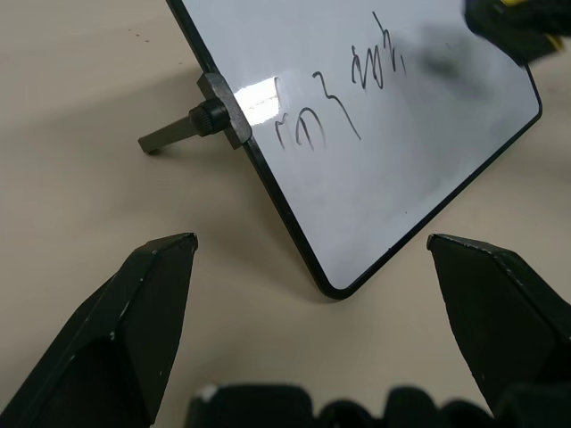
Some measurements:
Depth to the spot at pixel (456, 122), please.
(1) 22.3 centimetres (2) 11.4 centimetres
(1)
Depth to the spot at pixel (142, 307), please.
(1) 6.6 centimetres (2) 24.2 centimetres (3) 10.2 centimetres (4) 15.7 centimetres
(1)
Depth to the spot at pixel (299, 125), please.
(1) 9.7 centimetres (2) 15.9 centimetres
(2)
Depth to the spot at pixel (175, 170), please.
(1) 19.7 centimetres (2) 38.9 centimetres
(1)
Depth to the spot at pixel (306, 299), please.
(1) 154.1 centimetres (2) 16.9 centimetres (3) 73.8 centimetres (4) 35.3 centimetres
(2)
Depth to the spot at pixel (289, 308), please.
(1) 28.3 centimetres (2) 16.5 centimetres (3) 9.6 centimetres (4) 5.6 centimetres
(2)
